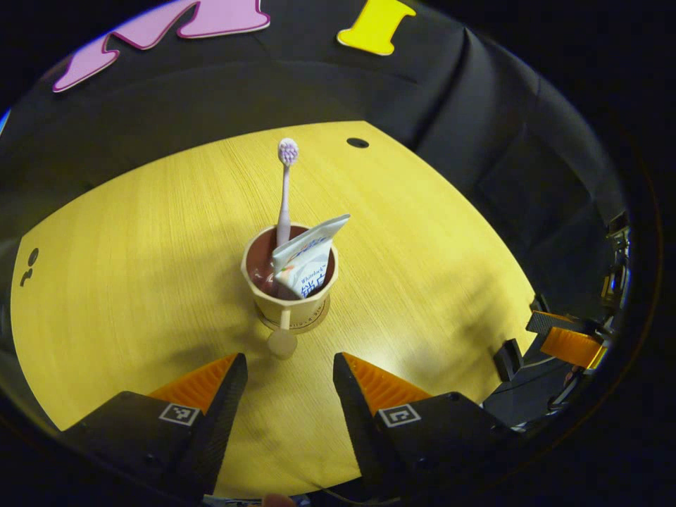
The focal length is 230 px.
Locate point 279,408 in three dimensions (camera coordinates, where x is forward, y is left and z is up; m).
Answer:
(0.191, 0.054, -0.199)

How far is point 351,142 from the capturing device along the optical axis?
501mm

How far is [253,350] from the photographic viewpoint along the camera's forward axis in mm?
222

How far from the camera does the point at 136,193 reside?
296 millimetres

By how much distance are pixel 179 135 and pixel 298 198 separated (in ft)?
1.00

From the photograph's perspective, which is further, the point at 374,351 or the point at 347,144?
the point at 347,144

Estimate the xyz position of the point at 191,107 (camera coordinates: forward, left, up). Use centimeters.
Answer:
(27.2, 25.1, 32.3)

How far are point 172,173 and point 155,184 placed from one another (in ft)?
0.15

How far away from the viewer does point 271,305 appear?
16.4 centimetres

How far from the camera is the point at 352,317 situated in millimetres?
272

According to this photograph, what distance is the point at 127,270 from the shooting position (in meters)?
0.22

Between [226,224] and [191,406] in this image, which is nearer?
[191,406]

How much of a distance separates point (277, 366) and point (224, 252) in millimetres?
184

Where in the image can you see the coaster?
(320, 315)

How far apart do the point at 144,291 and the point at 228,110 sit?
1.370 ft

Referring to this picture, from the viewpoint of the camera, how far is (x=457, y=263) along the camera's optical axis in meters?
0.36

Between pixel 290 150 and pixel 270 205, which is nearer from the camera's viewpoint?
pixel 290 150

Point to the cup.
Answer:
(287, 299)

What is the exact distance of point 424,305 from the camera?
30.3cm
